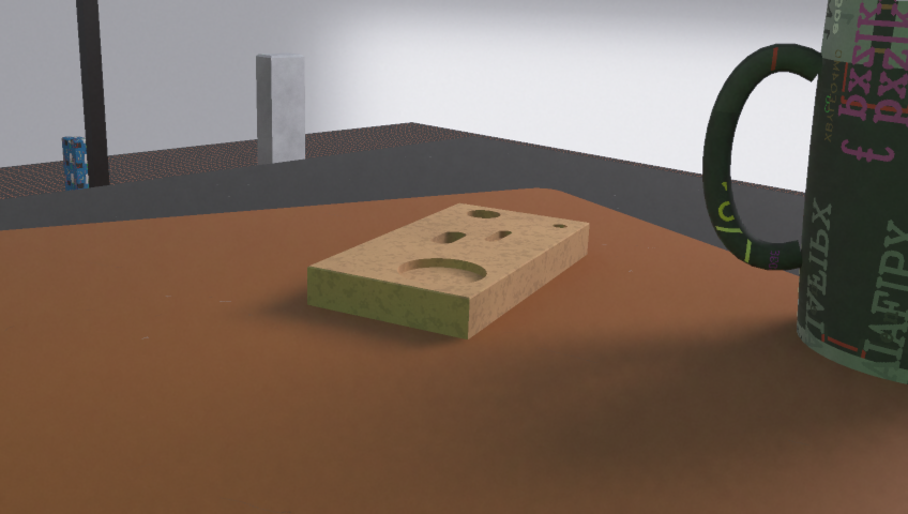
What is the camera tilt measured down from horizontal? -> Approximately 16 degrees
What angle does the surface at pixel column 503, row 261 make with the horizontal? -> Approximately 0 degrees
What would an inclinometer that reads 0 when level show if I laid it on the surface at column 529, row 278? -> Approximately 90 degrees
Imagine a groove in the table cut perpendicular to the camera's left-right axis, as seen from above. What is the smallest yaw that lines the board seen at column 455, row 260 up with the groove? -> Approximately 26 degrees
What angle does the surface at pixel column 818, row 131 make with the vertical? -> Approximately 1 degree
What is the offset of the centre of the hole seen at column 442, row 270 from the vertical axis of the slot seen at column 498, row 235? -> Approximately 2 inches
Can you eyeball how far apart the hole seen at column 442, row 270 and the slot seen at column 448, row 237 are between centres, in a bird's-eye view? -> Approximately 2 inches
